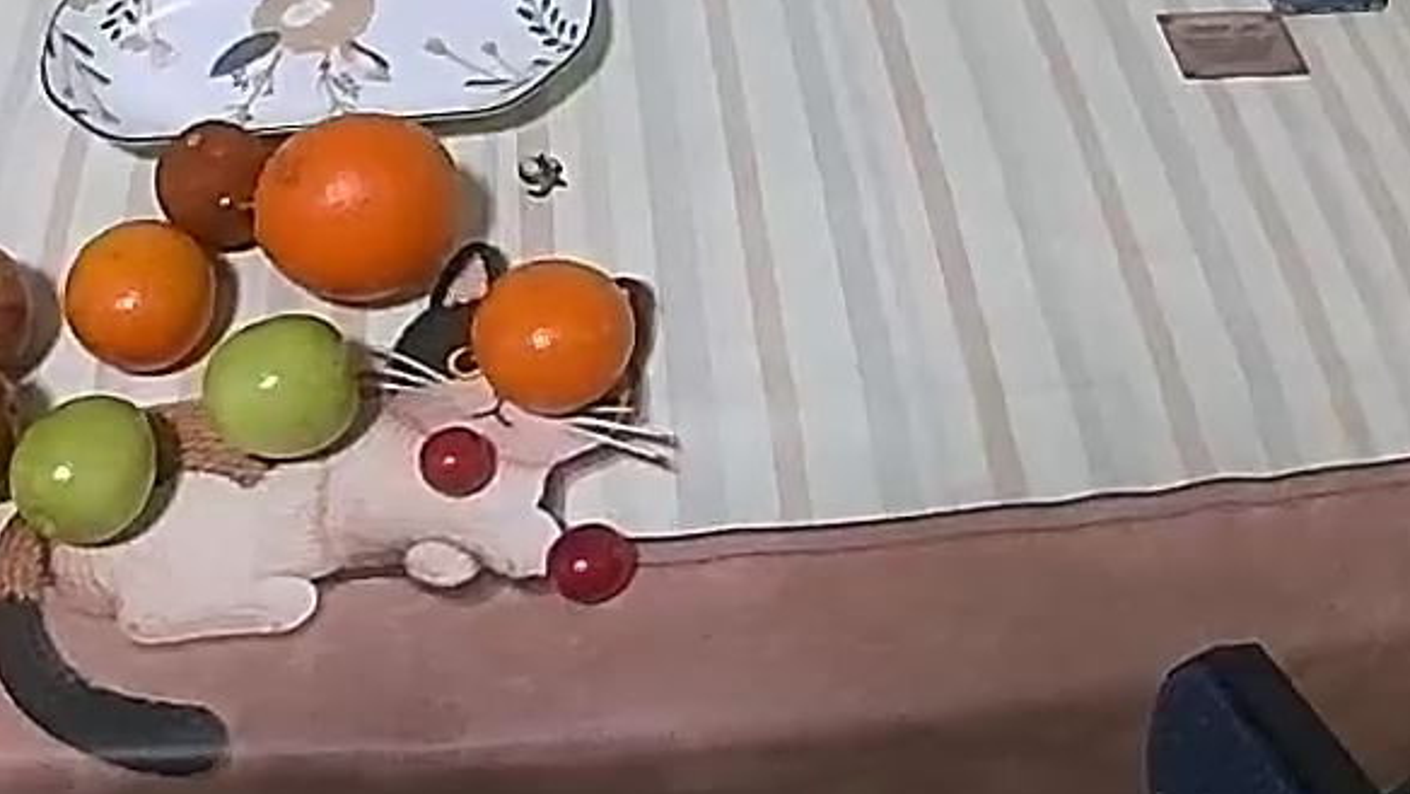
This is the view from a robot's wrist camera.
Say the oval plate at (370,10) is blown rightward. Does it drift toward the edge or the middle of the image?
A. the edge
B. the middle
B
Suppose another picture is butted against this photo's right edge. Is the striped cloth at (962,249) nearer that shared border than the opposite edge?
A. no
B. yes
B
